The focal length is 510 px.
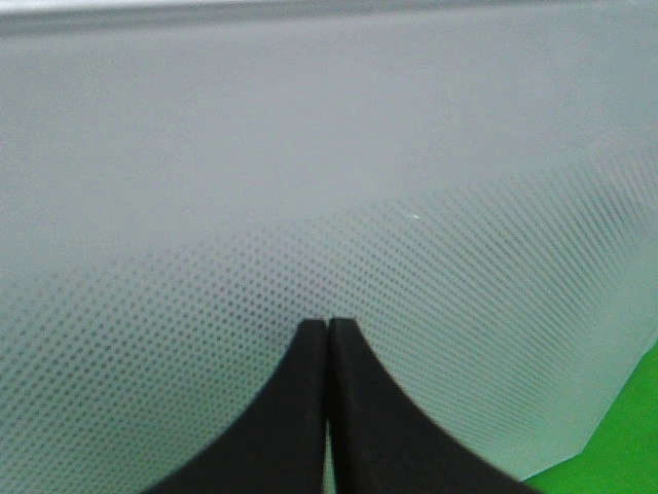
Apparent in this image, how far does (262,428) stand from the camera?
0.243 ft

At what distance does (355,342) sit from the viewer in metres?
0.104

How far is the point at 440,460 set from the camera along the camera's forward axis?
0.065 m

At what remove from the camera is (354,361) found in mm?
95

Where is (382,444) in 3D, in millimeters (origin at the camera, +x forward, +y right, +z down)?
(70, 8, 30)

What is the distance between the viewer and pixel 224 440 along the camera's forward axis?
0.233 ft

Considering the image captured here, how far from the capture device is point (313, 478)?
0.203ft

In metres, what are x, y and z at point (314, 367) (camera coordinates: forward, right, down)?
(0.093, -0.002, 0.026)

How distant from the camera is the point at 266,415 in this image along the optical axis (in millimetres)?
78

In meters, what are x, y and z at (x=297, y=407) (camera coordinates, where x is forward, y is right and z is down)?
(0.080, -0.005, 0.029)

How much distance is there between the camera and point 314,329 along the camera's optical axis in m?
0.110

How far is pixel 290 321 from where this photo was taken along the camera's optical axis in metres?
0.150
